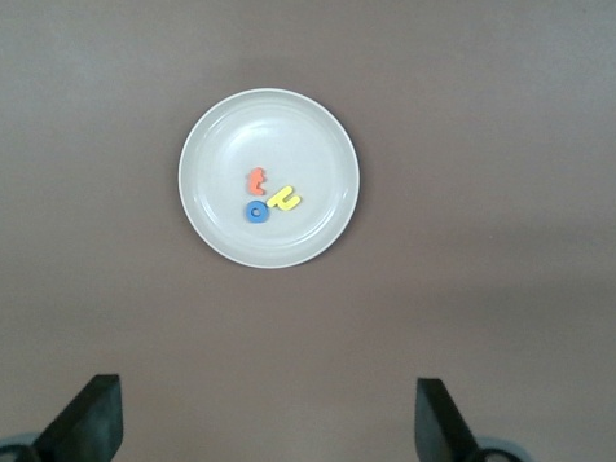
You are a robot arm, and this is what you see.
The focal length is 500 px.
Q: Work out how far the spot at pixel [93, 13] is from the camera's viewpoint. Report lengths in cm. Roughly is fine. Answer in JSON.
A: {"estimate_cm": 54}
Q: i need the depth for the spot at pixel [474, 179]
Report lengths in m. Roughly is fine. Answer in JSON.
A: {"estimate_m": 0.57}
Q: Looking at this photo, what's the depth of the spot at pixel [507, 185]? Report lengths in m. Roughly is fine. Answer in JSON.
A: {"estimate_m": 0.57}
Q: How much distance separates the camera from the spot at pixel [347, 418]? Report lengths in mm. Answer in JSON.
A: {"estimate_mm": 636}
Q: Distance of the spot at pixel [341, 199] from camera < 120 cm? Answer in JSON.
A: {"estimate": true}
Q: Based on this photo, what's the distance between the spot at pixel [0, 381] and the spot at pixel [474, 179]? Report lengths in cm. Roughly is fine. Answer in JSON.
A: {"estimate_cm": 63}
